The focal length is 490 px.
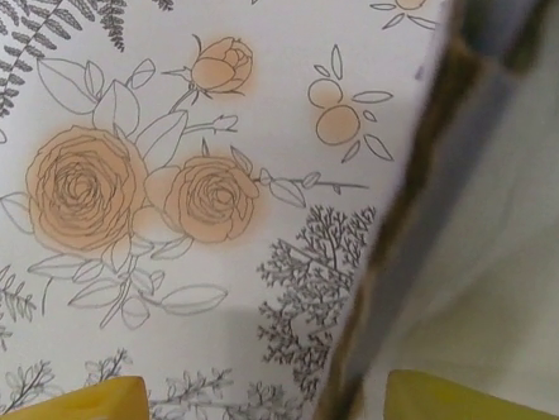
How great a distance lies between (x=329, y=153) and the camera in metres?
0.14

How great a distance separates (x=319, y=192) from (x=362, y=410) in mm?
63

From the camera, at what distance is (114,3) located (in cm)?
15.3

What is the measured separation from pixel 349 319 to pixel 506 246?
0.05m

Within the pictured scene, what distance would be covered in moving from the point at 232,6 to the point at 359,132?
0.05 meters

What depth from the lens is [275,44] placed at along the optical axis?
0.15m

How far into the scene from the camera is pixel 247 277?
0.14 m

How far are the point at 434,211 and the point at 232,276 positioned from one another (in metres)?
0.06

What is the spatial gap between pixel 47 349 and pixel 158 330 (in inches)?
1.47

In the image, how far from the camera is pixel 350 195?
14.3 centimetres

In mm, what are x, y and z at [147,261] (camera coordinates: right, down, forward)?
(-40, 16, 149)

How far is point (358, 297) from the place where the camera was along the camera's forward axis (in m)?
0.14

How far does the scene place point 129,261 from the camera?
0.15 m

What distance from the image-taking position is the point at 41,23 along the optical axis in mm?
156

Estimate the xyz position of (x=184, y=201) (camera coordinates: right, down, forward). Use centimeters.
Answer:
(-2.9, -0.2, 14.8)

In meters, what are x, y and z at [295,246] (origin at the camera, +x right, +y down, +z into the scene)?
(0.004, 0.011, 0.144)

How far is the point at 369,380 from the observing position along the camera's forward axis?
0.14 metres

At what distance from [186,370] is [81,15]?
0.379ft
